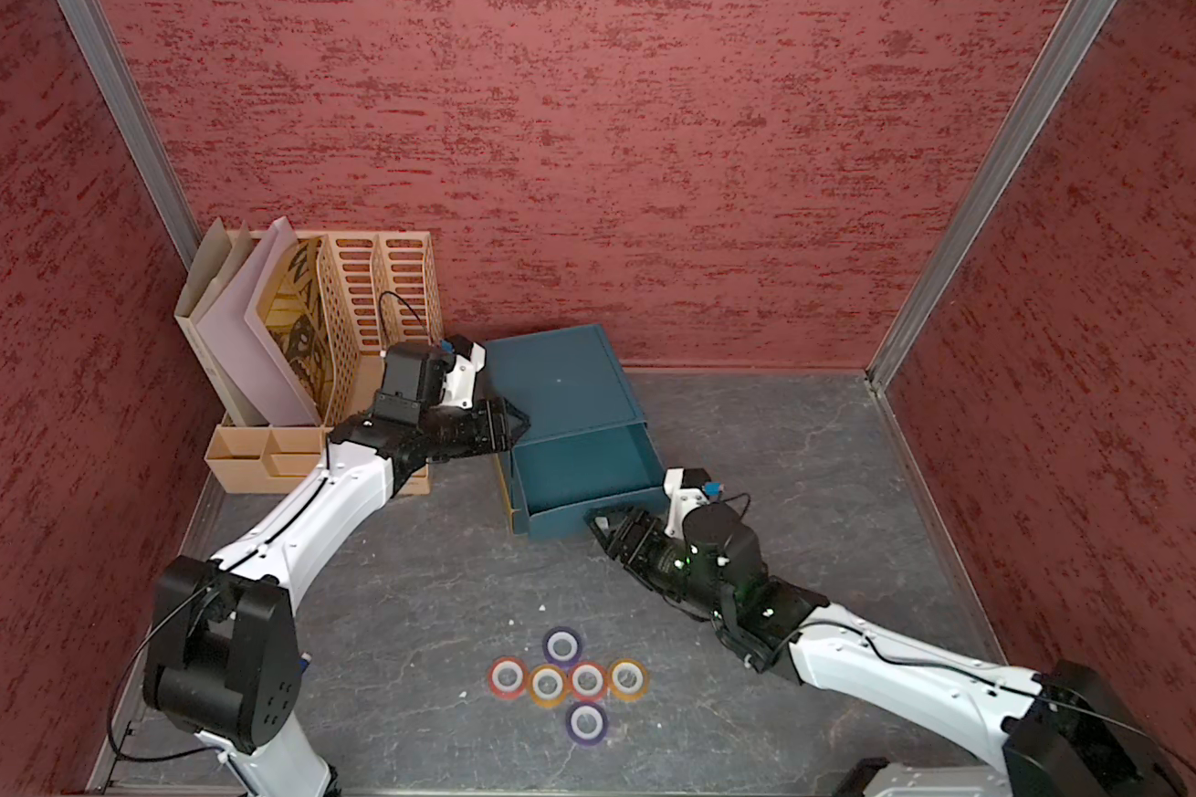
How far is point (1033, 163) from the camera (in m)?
0.899
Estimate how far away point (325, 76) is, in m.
0.864
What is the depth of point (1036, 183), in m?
0.895
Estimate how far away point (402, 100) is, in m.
0.883
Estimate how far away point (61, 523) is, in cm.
77.4
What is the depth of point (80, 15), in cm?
79.0
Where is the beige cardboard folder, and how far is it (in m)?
(219, 254), 0.978 m
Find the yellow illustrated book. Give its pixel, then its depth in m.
(294, 311), 1.006 m
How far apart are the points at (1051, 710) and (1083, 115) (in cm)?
75.8
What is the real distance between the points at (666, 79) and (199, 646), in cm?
83.7
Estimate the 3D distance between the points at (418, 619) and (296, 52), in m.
0.763
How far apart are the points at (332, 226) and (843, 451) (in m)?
0.920
